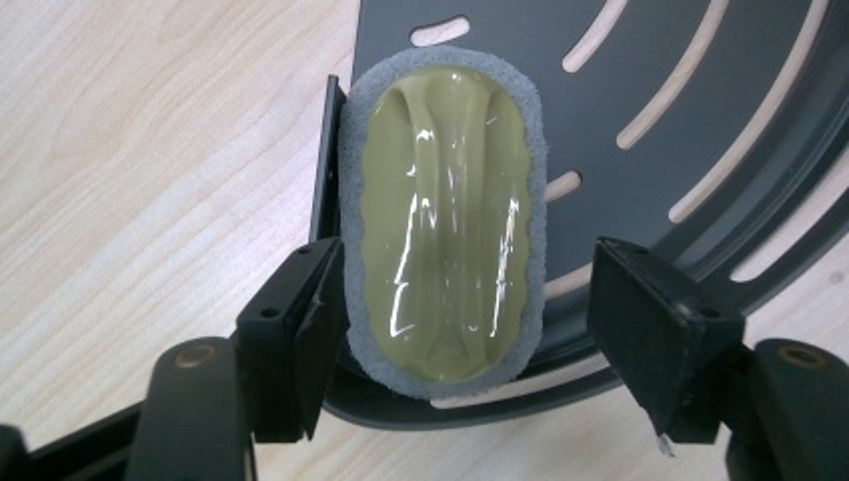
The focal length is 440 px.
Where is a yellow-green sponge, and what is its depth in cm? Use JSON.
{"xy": [441, 231], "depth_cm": 15.0}
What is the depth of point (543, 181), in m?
0.17
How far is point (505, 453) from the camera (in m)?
0.20
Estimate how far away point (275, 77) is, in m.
0.18
